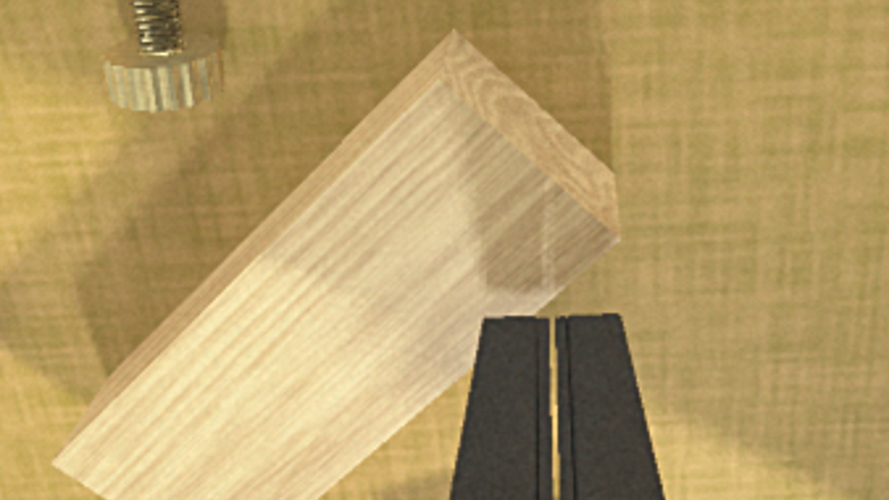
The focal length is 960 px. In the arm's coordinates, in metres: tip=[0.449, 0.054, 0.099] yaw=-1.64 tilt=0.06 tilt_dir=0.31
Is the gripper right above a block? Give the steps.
Block: pixel (345, 309)
Going straight down, the gripper lands at: (554, 238)
Gap right in the picture ≈ -0.027 m
Gap up in the picture ≈ 0.001 m
Picture right, in the arm's axes = (cos(yaw), sin(yaw)) = (cos(-1.64), sin(-1.64)) = (-0.069, -0.998)
Picture up, in the arm's axes = (-sin(yaw), cos(yaw)) = (0.998, -0.069)
Move = gap right * picture right + gap up * picture up = -0.027 * (-0.069, -0.998) + 0.001 * (0.998, -0.069) = (0.003, 0.027) m
Target = tip + move = (0.449, 0.054) + (0.003, 0.027) = (0.452, 0.081) m
Length of the move = sqrt(0.003^2 + 0.027^2) = 0.027 m
Lined up (within 0.02 m)? 0.027 >= 0.02, so no
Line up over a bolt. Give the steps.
Bolt: pixel (161, 46)
Going straight down, the gripper lands at: (554, 238)
Gap right in the picture ≈ -0.049 m
Gap up in the picture ≈ 0.035 m
Picture right, in the arm's axes = (cos(yaw), sin(yaw)) = (cos(-1.64), sin(-1.64)) = (-0.069, -0.998)
Picture up, in the arm's axes = (-sin(yaw), cos(yaw)) = (0.998, -0.069)
Move = gap right * picture right + gap up * picture up = -0.049 * (-0.069, -0.998) + 0.035 * (0.998, -0.069) = (0.038, 0.046) m
Target = tip + move = (0.449, 0.054) + (0.038, 0.046) = (0.487, 0.100) m
Length of the move = sqrt(0.038^2 + 0.046^2) = 0.060 m
Already lined up (within 0.02 m)? 0.060 >= 0.02, so no
